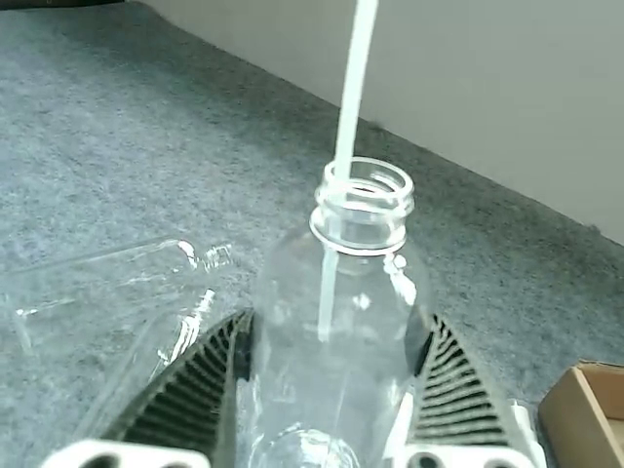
Less than 39 centimeters from the camera: is that where the spot at (46, 406) is?
Yes.
What's the depth to the spot at (460, 359)? Give it in centimetres.
Approx. 10.6 centimeters.
Distance from the spot at (454, 339) to the spot at (63, 356)? Give it in centimetres.
Approx. 19.5 centimeters.
